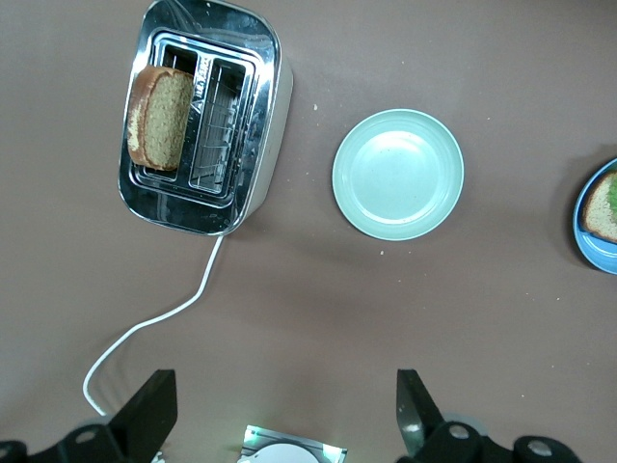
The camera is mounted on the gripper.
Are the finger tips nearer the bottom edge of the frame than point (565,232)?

Yes

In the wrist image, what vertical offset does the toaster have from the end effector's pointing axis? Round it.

Up by 24 centimetres

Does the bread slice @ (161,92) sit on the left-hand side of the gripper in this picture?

Yes

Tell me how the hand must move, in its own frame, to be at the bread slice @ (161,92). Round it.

Left by 14 centimetres, then up by 19 centimetres, then forward by 22 centimetres

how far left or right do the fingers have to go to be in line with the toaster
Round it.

Left by 8 centimetres

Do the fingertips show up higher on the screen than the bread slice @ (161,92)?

No

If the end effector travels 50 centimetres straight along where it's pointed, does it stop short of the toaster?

No

